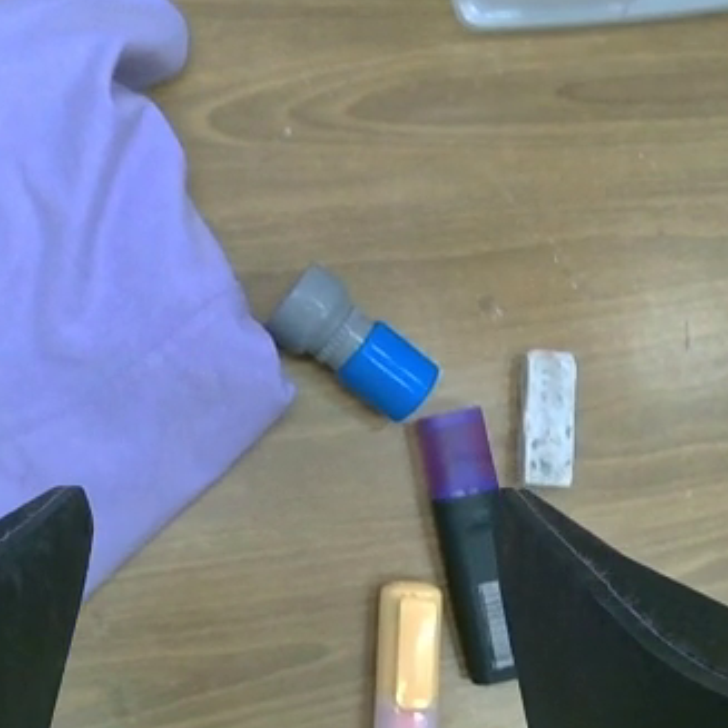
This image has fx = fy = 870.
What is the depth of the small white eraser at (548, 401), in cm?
34.7
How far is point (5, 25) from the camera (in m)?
0.307
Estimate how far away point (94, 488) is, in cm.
29.2
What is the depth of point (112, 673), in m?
0.317
